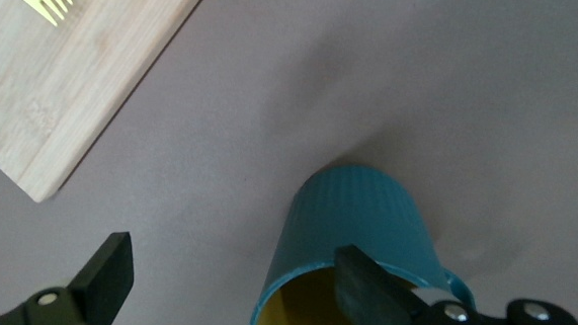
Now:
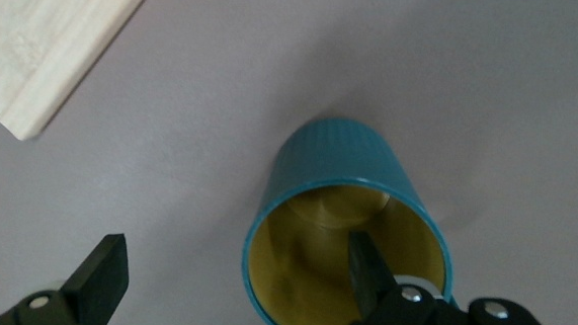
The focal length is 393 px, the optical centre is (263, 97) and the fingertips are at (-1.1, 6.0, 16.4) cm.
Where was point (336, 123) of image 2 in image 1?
[349, 172]
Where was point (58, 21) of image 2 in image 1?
[70, 87]
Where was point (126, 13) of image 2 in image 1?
[136, 77]
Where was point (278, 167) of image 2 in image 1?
[289, 227]
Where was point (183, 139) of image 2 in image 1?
[198, 198]
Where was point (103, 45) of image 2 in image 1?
[115, 108]
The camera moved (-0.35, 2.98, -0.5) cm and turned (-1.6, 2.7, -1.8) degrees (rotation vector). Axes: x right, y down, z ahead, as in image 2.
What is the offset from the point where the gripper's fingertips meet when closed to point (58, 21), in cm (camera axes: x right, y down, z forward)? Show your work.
In image 1: (70, 87)
Lens distortion: small
Without the rotation = (70, 87) rotated by (1.6, -2.7, 1.8) degrees = (47, 69)
Disparity in y = 69 - 21 = 48 px
Pixels from centre = 69 - 97 = -28 px
Depth = (focal length * move down - pixels from centre * move ahead) / disparity = (393 * 2.98 - (-28) * (-0.5)) / 48 = (1171.14 - 14) / 48 = 1157.14 / 48 = 24.1 cm
Right of the camera ≈ -12.7 cm
Down from the camera ≈ -4.7 cm
From the fingertips = (right, down, depth) - fingertips = (-12.7, -4.7, 24.1) - (-1.1, 6.0, 16.4) = (-11.6, -10.7, 7.7) cm
Would closing now pinch that exact spot? no
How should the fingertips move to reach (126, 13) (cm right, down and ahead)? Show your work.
In image 1: (136, 77)
Lens distortion: small
Without the rotation = (136, 77) rotated by (1.6, -2.7, 1.8) degrees = (116, 61)
Disparity in y = 61 - 13 = 48 px
Pixels from centre = 61 - 97 = -36 px
Depth = (focal length * move down - pixels from centre * move ahead) / disparity = (393 * 2.98 - (-36) * (-0.5)) / 48 = (1171.14 - 18) / 48 = 1153.14 / 48 = 24.0 cm
Right of the camera ≈ -8.5 cm
Down from the camera ≈ -5.2 cm
From the fingertips = (right, down, depth) - fingertips = (-8.5, -5.2, 24.0) - (-1.1, 6.0, 16.4) = (-7.4, -11.2, 7.6) cm
Would closing now pinch that exact spot? no
